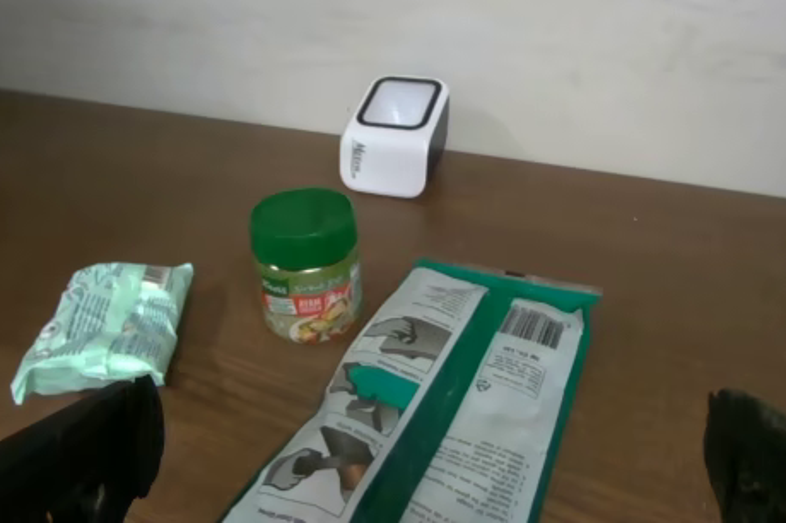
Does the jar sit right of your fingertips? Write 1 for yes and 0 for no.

0

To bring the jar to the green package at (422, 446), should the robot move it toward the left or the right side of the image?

Right

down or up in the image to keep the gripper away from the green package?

Up

